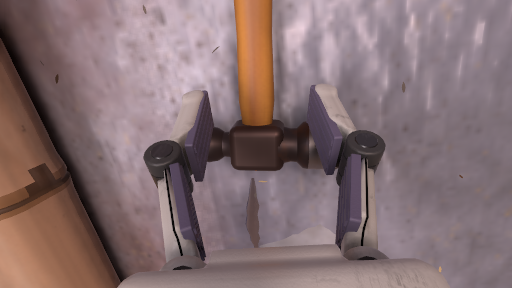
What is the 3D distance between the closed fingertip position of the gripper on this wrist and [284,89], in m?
0.048

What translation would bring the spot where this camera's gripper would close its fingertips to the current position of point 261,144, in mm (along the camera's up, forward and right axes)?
(-14, 23, 1)

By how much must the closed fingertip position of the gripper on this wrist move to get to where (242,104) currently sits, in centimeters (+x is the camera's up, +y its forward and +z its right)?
(1.1, 2.3, -1.1)

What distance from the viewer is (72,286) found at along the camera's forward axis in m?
0.183

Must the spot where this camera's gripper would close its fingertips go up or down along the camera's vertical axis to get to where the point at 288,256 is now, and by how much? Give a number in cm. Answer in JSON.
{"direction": "down", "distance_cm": 4.0}

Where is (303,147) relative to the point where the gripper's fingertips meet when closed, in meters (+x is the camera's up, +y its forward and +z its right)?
(-0.015, 0.019, 0.026)

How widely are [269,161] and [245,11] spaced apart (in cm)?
8.8

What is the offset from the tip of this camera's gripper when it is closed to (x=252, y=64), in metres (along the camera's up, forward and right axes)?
(0.033, 0.012, -0.005)

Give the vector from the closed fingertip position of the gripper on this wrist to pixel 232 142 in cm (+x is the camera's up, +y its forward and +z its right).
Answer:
(-1.2, 2.6, -1.7)

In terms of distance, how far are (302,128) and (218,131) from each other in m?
0.055

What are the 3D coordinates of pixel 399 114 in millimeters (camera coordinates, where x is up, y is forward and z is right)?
(20, 174, 98)

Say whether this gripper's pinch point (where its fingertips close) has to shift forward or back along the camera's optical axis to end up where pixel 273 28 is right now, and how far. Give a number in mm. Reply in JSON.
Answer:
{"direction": "forward", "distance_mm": 25}

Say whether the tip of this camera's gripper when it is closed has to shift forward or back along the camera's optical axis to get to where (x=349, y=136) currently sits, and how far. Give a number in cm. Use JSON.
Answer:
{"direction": "back", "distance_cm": 3.2}

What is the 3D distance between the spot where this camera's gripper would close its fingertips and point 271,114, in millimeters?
28

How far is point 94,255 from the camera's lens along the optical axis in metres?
0.201

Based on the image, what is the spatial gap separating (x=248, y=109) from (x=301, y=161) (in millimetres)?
46

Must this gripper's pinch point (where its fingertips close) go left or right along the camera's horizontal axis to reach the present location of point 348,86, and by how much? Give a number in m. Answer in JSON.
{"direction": "right", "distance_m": 0.059}

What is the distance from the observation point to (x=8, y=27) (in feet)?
0.566

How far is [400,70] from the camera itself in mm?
163

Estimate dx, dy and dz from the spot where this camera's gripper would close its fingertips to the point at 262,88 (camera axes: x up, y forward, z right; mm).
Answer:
(20, 17, 1)
